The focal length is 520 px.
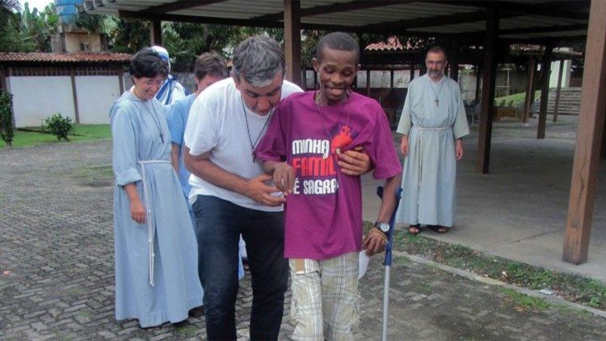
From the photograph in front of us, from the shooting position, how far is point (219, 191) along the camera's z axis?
8.05 ft

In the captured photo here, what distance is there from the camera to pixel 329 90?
2.15 meters

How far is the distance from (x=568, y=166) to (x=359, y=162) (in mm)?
8510

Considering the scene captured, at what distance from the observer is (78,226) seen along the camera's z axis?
20.2ft

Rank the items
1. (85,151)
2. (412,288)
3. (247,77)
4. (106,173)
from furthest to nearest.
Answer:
(85,151)
(106,173)
(412,288)
(247,77)

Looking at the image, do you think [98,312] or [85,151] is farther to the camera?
[85,151]

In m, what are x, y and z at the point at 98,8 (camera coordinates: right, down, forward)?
(-2.96, -2.35, 7.59)

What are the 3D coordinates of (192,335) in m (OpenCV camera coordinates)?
(-0.70, 1.04, 3.30)

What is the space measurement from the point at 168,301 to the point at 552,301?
2659mm

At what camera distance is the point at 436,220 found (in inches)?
205

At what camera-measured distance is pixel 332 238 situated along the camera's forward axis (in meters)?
2.18

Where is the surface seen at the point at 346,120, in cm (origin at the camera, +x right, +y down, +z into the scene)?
(18, -21, 219)

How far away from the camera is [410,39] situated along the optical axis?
16125 millimetres

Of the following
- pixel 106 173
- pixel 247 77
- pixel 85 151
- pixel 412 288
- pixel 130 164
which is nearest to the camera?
pixel 247 77

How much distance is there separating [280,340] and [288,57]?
3678 millimetres

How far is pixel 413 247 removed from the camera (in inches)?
196

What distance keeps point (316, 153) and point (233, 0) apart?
5302mm

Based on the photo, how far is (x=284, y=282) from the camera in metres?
2.65

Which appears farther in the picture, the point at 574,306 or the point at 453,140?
the point at 453,140

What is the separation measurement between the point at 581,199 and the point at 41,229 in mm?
5592

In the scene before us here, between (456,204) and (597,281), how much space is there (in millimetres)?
2591

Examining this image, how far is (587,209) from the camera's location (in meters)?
4.19
